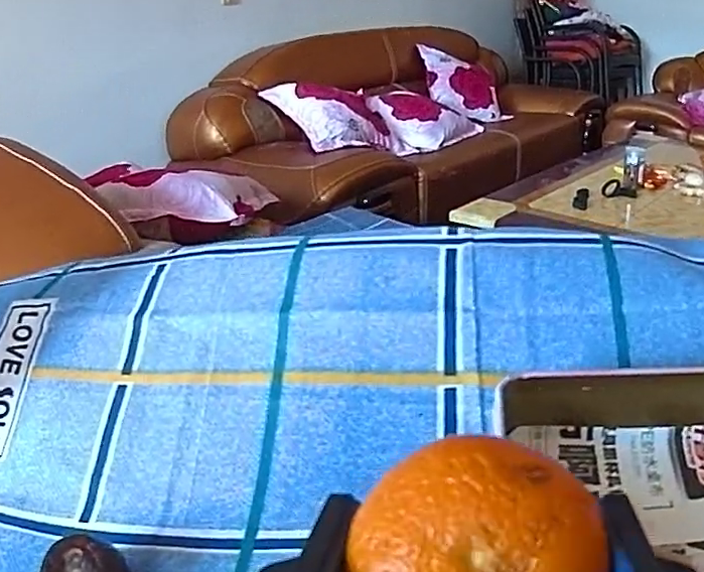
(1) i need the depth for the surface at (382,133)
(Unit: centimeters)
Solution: 226.3 cm
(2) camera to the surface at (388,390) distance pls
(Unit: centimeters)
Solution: 26.7 cm
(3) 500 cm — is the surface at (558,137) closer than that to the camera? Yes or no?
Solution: yes
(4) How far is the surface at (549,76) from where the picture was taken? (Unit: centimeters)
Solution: 358.4 cm
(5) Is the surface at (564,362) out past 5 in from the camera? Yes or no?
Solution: yes
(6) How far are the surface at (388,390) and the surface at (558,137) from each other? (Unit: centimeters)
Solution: 285.0 cm
